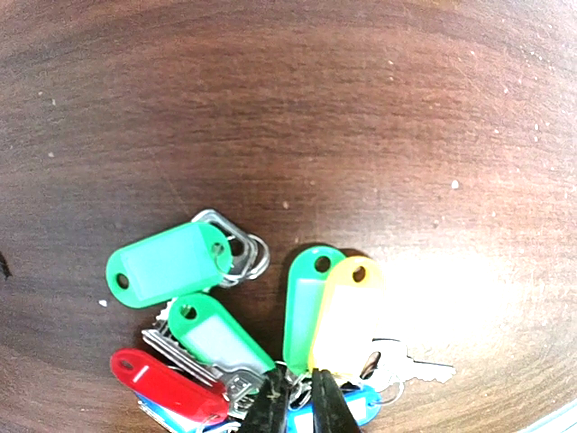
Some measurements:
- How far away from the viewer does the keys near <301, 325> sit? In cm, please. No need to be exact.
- 10 cm.
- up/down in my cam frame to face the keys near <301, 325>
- Up.
